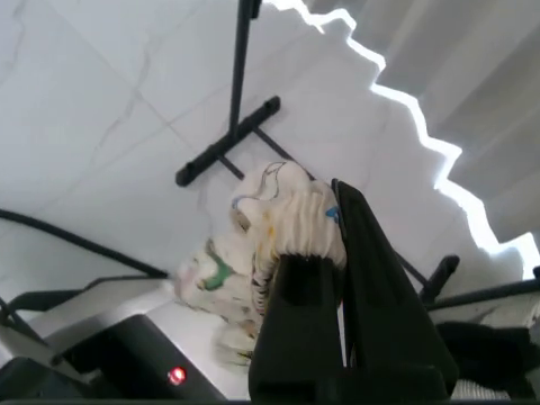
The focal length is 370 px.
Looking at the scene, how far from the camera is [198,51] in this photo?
3.854 feet

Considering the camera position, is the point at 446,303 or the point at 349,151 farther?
the point at 349,151

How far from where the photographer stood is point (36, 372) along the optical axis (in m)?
0.40

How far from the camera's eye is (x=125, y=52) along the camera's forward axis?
1.13 m

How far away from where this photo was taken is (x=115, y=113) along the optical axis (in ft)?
3.48

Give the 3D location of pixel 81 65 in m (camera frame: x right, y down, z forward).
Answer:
(-0.545, -0.398, 1.091)

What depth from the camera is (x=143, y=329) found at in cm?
65.3

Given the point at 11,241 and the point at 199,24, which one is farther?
the point at 199,24

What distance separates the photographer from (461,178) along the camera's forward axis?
1.15 metres

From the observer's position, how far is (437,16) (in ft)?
3.35

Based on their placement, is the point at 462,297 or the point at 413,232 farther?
the point at 413,232

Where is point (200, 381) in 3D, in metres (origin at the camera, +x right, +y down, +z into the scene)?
(-0.118, 0.309, 0.631)

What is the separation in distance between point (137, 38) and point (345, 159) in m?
0.75

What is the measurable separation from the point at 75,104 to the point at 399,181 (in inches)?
38.51

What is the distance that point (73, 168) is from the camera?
0.99 metres

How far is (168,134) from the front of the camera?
106.7cm

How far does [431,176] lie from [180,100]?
821 millimetres

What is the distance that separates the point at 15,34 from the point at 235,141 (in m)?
0.70

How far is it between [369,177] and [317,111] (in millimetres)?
269

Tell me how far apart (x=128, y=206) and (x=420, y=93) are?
1.00 meters

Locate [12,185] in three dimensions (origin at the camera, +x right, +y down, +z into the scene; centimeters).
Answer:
(-63.4, -4.3, 94.0)
